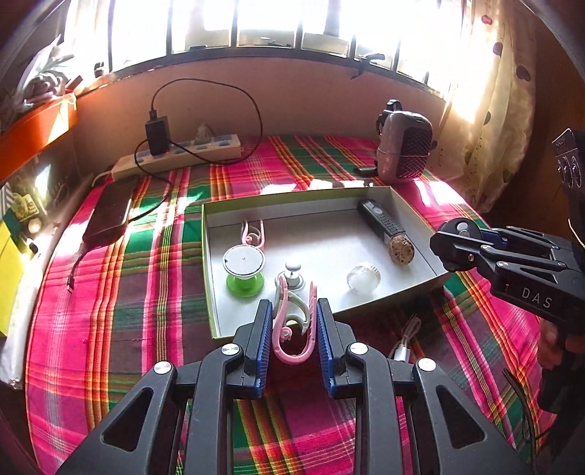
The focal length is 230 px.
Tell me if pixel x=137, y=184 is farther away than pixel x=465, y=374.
Yes
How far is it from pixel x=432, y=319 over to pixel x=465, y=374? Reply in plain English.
approx 2.8 inches
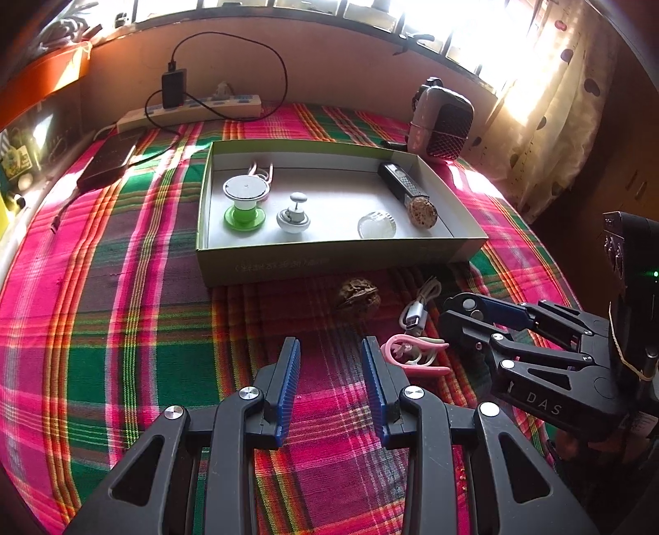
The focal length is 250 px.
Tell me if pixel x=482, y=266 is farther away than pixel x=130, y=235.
Yes
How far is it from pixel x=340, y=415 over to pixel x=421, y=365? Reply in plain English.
approx 2.2 inches
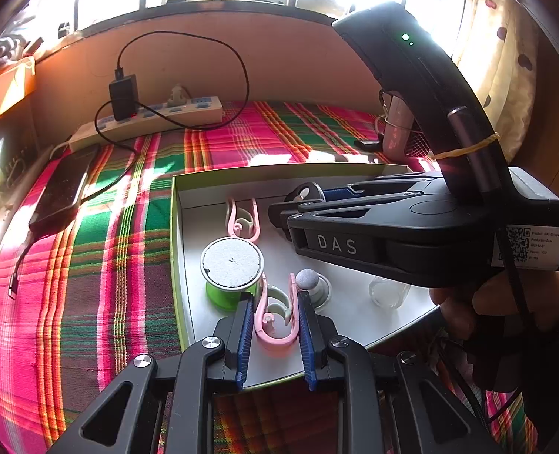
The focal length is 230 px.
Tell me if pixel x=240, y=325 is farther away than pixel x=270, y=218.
No
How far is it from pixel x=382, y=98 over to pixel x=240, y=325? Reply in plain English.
approx 16.0 inches
